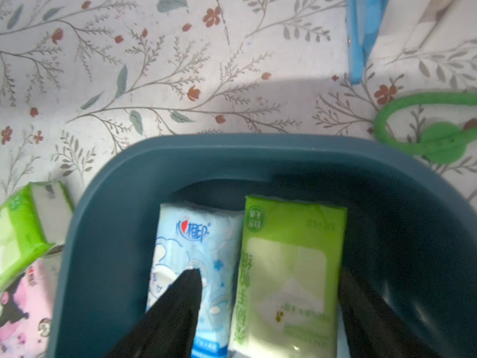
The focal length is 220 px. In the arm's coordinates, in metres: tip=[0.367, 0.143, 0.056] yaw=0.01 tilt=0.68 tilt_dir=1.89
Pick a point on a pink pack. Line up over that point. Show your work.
Pink pack: at (11, 324)
Going straight down, the gripper lands at: (273, 279)
Offset right in the image ≈ -0.181 m
Offset up in the image ≈ -0.043 m
Image right, in the arm's axes = (cos(yaw), sin(yaw)) = (cos(0.01), sin(0.01)) = (1.000, 0.010)
Image up, in the arm's axes = (-sin(yaw), cos(yaw)) = (-0.010, 1.000)
Move = offset right * image right + offset up * image up = -0.181 * (1.000, 0.010) + (-0.043) * (-0.010, 1.000) = (-0.181, -0.045) m
Target = tip + move = (0.367, 0.143) + (-0.181, -0.045) = (0.186, 0.098) m
Length of the move = sqrt((-0.181)^2 + (-0.045)^2) = 0.187 m
Lined up before moving (within 0.02 m)? 0.187 >= 0.02, so no
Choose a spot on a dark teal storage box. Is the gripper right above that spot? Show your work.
Dark teal storage box: at (419, 245)
Going straight down, the gripper lands at: (273, 279)
Offset right in the image ≈ 0.062 m
Offset up in the image ≈ 0.016 m
Image right, in the arm's axes = (cos(yaw), sin(yaw)) = (cos(0.01), sin(0.01)) = (1.000, 0.010)
Image up, in the arm's axes = (-sin(yaw), cos(yaw)) = (-0.010, 1.000)
Move = offset right * image right + offset up * image up = 0.062 * (1.000, 0.010) + 0.016 * (-0.010, 1.000) = (0.062, 0.017) m
Target = tip + move = (0.367, 0.143) + (0.062, 0.017) = (0.429, 0.160) m
Length of the move = sqrt(0.062^2 + 0.017^2) = 0.064 m
Lined up (within 0.02 m)? 0.064 >= 0.02, so no
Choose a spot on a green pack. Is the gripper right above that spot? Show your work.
Green pack: at (283, 322)
Going straight down, the gripper lands at: (273, 279)
Offset right in the image ≈ 0.005 m
Offset up in the image ≈ -0.017 m
Image right, in the arm's axes = (cos(yaw), sin(yaw)) = (cos(0.01), sin(0.01)) = (1.000, 0.010)
Image up, in the arm's axes = (-sin(yaw), cos(yaw)) = (-0.010, 1.000)
Move = offset right * image right + offset up * image up = 0.005 * (1.000, 0.010) + (-0.017) * (-0.010, 1.000) = (0.005, -0.017) m
Target = tip + move = (0.367, 0.143) + (0.005, -0.017) = (0.372, 0.126) m
Length of the move = sqrt(0.005^2 + (-0.017)^2) = 0.018 m
Lined up (within 0.02 m)? 0.018 < 0.02, so yes
